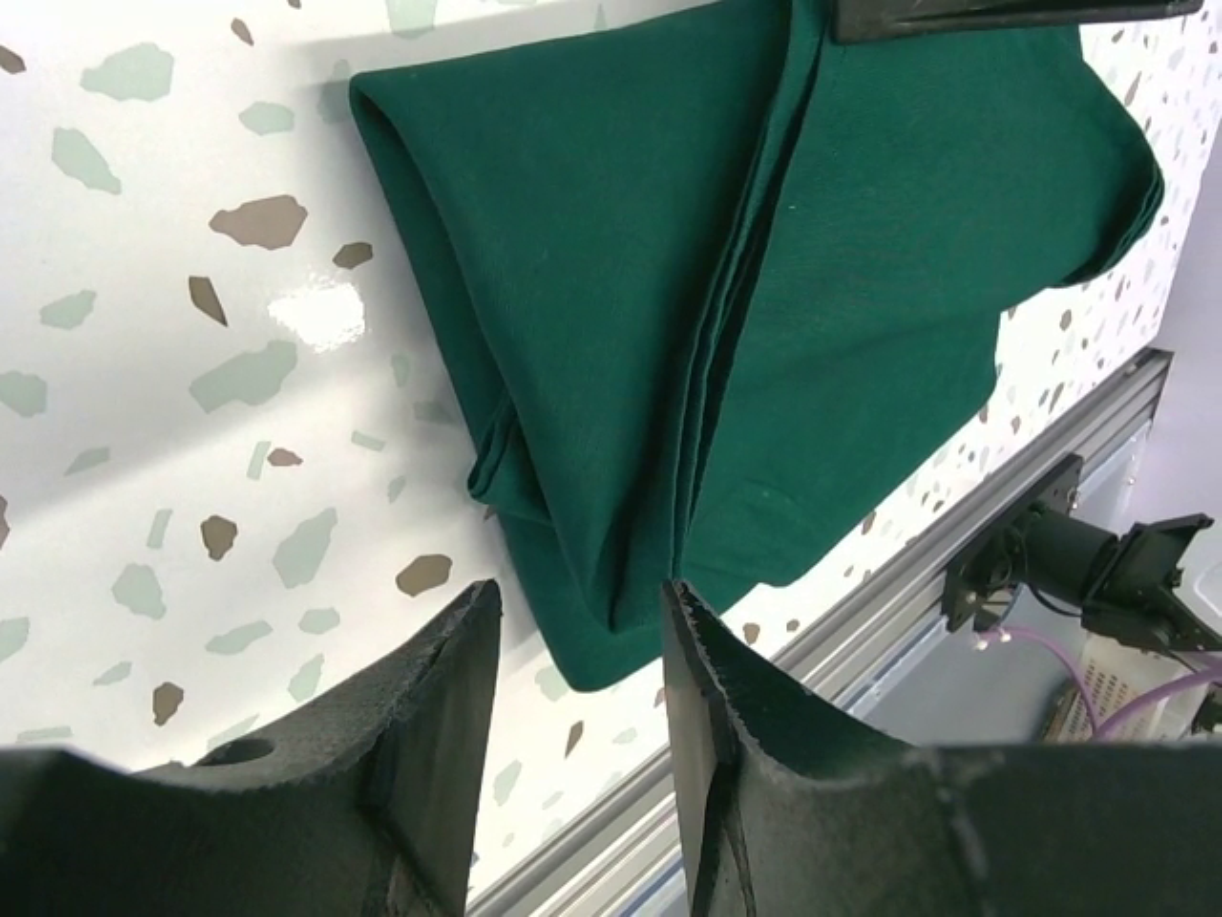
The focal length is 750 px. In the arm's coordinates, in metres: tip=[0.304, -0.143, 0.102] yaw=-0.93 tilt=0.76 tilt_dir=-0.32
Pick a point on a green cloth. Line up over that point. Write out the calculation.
Green cloth: pixel (722, 247)
Going straight down, the gripper lands at: (391, 441)
Gap right in the image ≈ 0.079 m
Gap up in the image ≈ 0.054 m
Image right, in the arm's axes = (cos(yaw), sin(yaw)) = (cos(-0.93), sin(-0.93)) = (0.598, -0.802)
Image up, in the arm's axes = (-sin(yaw), cos(yaw)) = (0.802, 0.598)
Move = gap right · image right + gap up · image up = 0.079 · (0.598, -0.802) + 0.054 · (0.802, 0.598) = (0.091, -0.031) m
New position = tip + move = (0.304, -0.143) + (0.091, -0.031) = (0.395, -0.174) m
Length of the move = √(0.091² + (-0.031)²) = 0.096 m
Lined up to begin with (within 0.02 m)? 0.096 ≥ 0.02, so no
